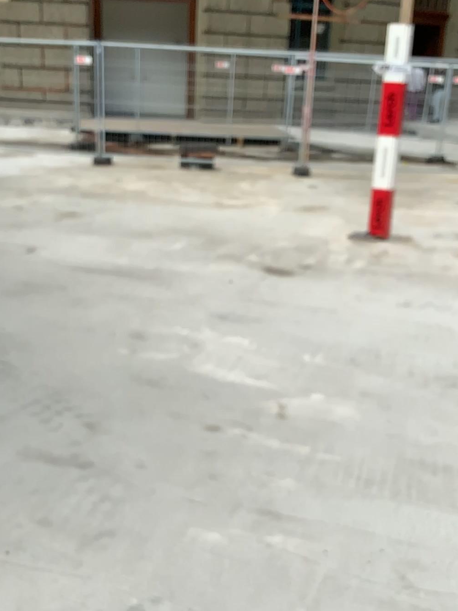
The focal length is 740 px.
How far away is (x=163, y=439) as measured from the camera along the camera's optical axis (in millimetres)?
3088

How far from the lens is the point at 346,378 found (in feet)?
12.7

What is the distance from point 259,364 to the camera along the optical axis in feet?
13.1

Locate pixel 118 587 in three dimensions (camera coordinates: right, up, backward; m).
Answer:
(-0.32, -0.83, -2.13)

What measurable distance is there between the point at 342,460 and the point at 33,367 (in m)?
1.68

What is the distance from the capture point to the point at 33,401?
335 cm

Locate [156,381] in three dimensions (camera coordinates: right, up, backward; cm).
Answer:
(-36, -38, -369)

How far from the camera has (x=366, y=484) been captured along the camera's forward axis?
2810mm

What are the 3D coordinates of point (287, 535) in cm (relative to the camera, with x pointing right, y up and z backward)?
(20, -77, -244)

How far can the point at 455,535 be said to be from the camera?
250 centimetres

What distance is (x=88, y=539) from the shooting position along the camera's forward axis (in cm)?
235

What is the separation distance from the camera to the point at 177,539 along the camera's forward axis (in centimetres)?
239

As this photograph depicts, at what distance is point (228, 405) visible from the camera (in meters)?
3.46
